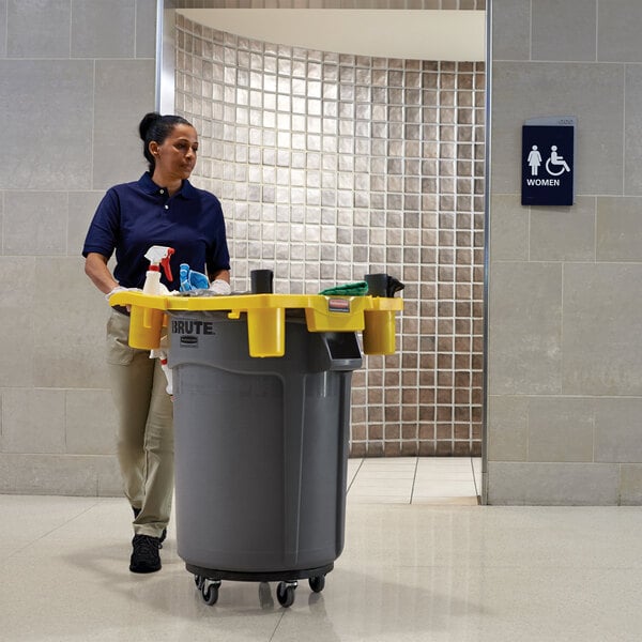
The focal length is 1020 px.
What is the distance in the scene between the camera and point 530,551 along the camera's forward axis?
11.4ft

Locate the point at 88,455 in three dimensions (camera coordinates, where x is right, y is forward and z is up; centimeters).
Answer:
(-101, 444, -58)

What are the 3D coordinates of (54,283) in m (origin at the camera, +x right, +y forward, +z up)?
(-1.16, 4.46, 0.17)

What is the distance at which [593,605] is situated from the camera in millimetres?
2812

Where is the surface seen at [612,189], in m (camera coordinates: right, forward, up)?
(1.27, 4.45, 0.57)

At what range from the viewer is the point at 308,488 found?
2.70m

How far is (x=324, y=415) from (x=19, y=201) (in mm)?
2343

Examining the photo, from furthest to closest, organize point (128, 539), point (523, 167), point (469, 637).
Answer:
point (523, 167) > point (128, 539) > point (469, 637)

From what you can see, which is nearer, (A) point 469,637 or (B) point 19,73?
(A) point 469,637

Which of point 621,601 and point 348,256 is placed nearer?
point 621,601

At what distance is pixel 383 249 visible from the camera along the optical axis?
6.22m

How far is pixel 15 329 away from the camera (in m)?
4.48

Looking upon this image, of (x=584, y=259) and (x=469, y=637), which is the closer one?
(x=469, y=637)

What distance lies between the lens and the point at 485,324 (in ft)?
14.7

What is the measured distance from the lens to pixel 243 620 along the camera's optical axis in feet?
8.71

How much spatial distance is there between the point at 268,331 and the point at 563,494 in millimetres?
2342

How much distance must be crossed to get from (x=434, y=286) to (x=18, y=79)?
2.85 m

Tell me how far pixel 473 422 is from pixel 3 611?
4040 millimetres

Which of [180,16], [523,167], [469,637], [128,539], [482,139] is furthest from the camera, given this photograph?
[482,139]

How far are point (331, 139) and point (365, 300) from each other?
3.53 metres

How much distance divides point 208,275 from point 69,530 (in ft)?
3.64

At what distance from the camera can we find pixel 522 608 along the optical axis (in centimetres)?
277

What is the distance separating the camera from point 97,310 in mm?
4441
